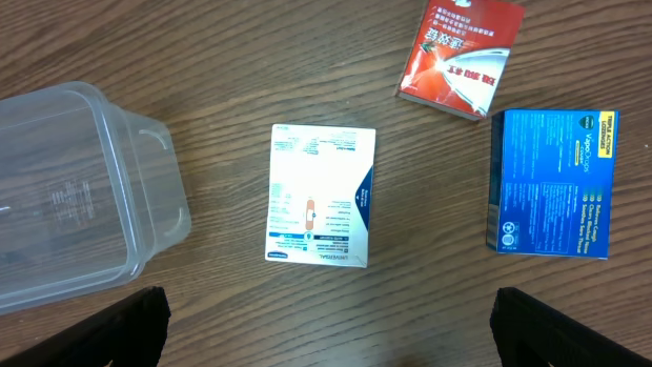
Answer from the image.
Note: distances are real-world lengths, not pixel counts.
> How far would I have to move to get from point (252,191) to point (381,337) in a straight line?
Looks like 173 millimetres.
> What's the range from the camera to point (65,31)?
315 millimetres or so.
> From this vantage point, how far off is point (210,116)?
Close to 307 millimetres.
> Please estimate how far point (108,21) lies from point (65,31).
About 44 millimetres.
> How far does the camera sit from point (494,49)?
Roughly 256 millimetres from the viewpoint.
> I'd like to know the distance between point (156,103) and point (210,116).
Somewhere around 54 millimetres.
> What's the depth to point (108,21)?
Estimated at 311 millimetres.
